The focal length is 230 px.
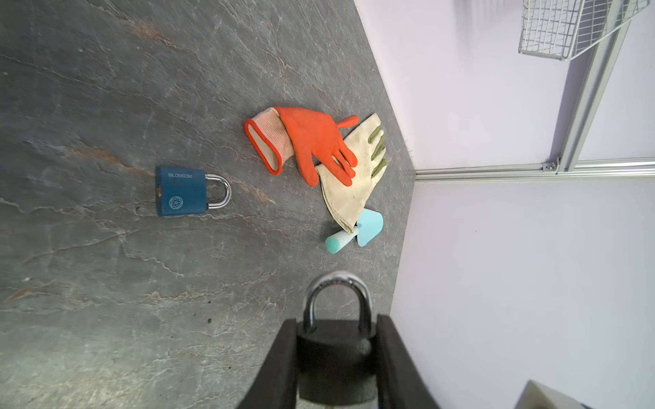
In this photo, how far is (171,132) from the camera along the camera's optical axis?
0.648ft

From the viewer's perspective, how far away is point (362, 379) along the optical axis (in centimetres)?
8.2

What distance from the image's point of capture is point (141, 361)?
0.605 ft

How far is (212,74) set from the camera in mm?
224

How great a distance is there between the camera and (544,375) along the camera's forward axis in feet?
1.580

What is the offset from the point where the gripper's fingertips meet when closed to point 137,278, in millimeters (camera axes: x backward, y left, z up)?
(-87, 152, -6)

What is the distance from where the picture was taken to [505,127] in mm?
609

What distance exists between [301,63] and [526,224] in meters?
0.694

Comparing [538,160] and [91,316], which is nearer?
[91,316]

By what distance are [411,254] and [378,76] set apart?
48.6cm

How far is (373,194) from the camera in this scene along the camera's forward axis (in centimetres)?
52.8

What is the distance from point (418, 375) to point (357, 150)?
1.298 ft

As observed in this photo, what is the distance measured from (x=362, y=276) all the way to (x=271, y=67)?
0.396 m

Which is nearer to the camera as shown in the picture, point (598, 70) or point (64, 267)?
point (64, 267)

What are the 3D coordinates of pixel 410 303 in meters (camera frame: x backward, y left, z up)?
(-0.653, -0.225, -0.270)

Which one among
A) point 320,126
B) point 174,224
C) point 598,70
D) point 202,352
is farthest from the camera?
point 598,70

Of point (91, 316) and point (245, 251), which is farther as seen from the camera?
point (245, 251)

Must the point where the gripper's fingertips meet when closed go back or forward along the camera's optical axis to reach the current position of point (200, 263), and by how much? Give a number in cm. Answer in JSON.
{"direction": "forward", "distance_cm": 12.6}

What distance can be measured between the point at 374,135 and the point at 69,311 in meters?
0.477

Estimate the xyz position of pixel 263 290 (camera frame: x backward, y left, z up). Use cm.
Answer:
(-28.1, 8.4, -10.2)

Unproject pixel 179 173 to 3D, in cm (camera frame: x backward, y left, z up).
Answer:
(-19.2, 12.7, 2.2)

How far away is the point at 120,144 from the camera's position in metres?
0.171

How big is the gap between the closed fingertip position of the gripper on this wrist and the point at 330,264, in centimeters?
30.4

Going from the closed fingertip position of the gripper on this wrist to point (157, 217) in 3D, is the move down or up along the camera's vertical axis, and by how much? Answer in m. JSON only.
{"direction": "up", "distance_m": 0.038}

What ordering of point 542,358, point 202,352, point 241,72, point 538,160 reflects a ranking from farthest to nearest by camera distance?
1. point 538,160
2. point 542,358
3. point 241,72
4. point 202,352

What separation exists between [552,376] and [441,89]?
636 millimetres

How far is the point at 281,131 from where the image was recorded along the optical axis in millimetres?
275
